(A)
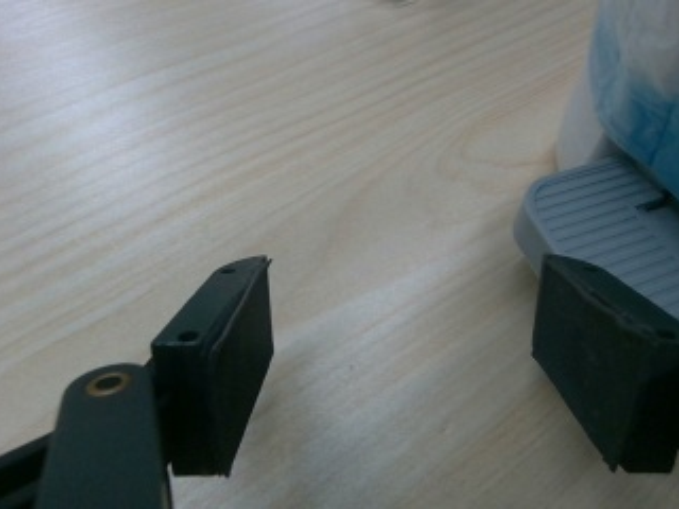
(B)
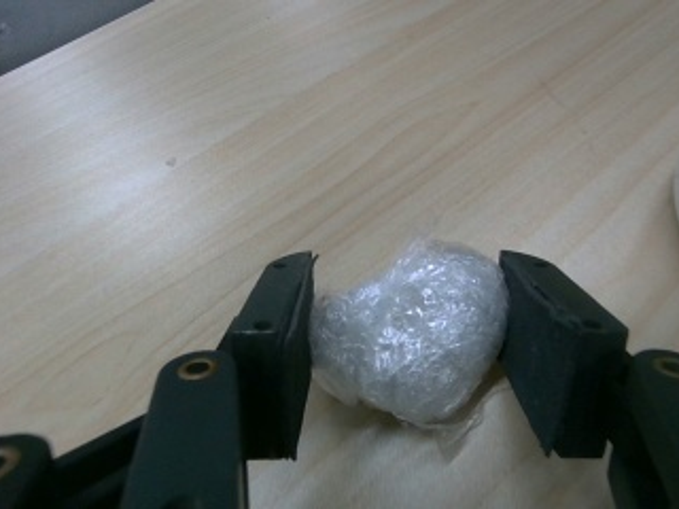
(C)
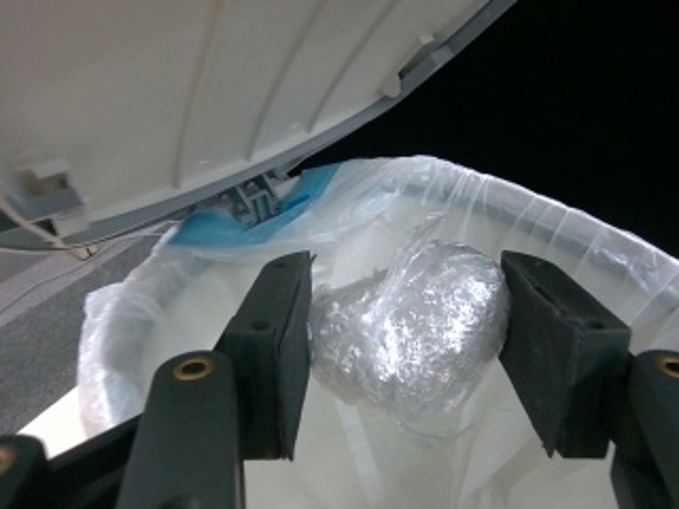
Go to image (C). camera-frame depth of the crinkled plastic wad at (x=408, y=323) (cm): 8.9
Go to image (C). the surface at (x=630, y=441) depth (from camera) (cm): 6.6
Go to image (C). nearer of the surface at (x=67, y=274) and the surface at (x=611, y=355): surface at (x=611, y=355)
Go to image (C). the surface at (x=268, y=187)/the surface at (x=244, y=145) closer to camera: surface at (x=244, y=145)
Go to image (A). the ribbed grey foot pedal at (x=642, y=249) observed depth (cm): 10.2
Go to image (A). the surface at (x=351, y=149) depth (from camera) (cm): 16.8
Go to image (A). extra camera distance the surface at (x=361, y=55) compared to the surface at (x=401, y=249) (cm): 5.7
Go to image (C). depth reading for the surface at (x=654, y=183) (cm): 38.7
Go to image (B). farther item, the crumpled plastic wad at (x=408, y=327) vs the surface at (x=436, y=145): surface at (x=436, y=145)
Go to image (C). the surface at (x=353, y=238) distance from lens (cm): 23.7
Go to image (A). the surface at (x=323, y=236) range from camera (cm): 14.7
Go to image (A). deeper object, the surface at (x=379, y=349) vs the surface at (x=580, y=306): surface at (x=379, y=349)
